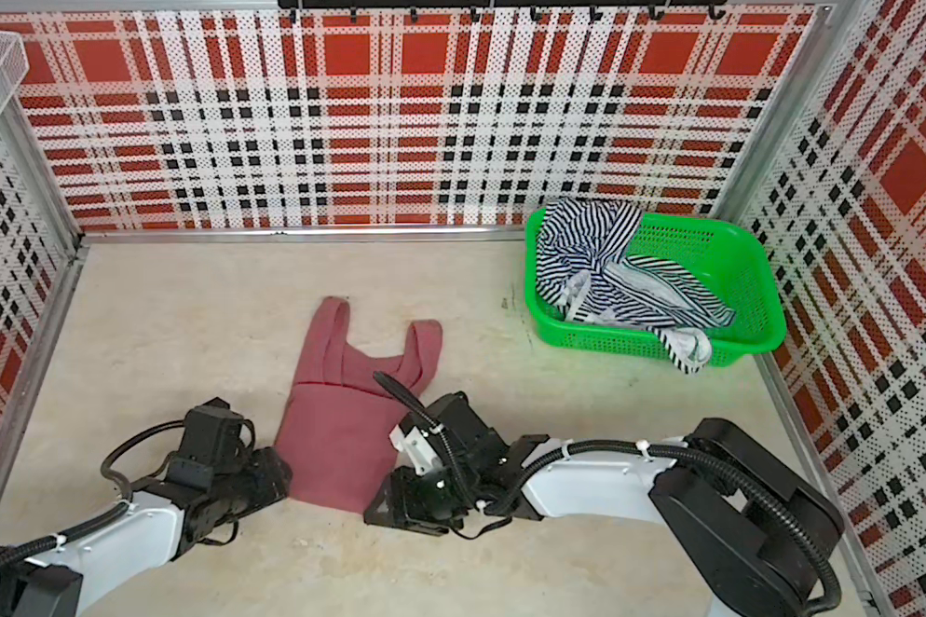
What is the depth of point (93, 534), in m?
0.535
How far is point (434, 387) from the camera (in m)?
1.033
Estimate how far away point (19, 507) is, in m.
0.921
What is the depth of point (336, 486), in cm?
90.9
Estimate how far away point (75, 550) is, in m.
0.505
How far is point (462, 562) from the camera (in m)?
0.867
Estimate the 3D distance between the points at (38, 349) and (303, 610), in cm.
63.2
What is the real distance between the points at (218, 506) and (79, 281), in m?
0.632
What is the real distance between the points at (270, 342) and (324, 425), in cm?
18.6
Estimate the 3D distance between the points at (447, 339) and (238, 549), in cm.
44.3
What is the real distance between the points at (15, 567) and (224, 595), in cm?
41.2
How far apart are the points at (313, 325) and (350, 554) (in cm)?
36.7
